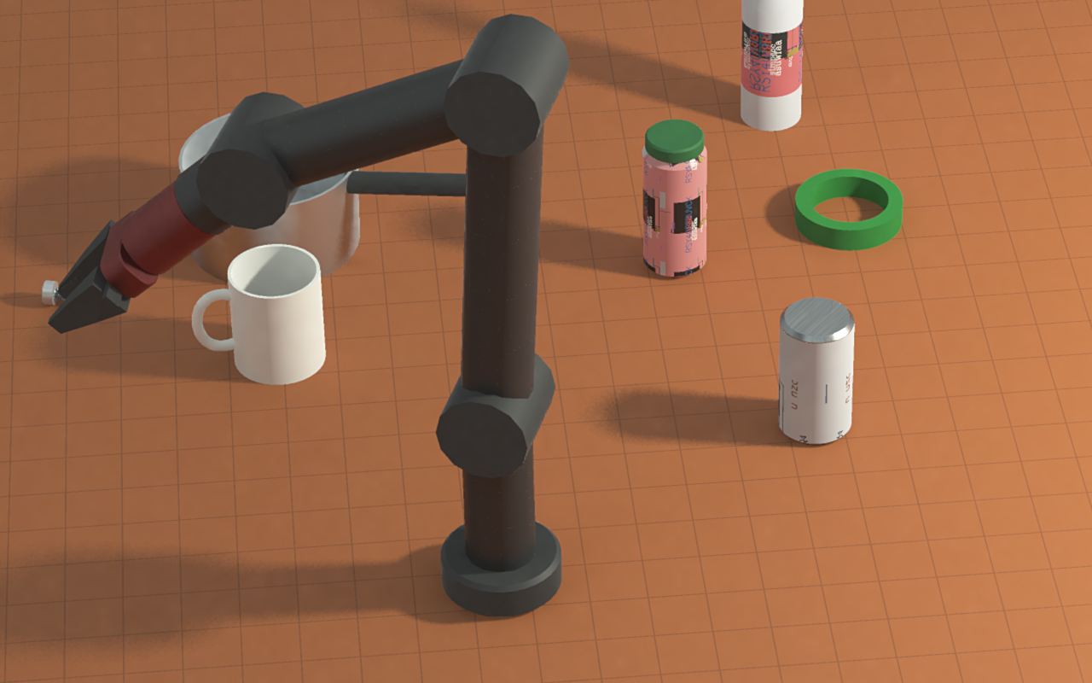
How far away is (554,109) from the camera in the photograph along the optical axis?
4237mm

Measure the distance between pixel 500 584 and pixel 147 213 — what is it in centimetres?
43.6

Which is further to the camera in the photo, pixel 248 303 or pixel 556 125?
pixel 556 125

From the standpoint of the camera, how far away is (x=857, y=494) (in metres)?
3.739

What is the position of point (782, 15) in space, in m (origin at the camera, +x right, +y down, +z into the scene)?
(0.231, -0.317, 4.120)

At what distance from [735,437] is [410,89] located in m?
0.598

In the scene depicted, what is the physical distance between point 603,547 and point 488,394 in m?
0.256

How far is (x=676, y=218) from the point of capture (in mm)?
3956

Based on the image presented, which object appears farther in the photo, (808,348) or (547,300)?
(547,300)

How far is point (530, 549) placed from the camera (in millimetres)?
3613

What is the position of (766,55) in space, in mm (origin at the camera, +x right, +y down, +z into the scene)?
(216, -280, 4146)

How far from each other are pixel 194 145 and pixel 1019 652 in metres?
0.987

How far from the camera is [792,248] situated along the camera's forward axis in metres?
4.038

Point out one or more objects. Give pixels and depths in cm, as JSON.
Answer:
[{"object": "can", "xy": [816, 370], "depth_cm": 374.1}, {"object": "jar", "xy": [674, 198], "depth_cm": 394.2}]

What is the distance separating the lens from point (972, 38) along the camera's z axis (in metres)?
4.326

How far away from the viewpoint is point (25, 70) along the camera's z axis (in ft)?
14.154

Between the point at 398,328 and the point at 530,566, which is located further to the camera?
the point at 398,328

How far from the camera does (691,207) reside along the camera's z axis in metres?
3.954
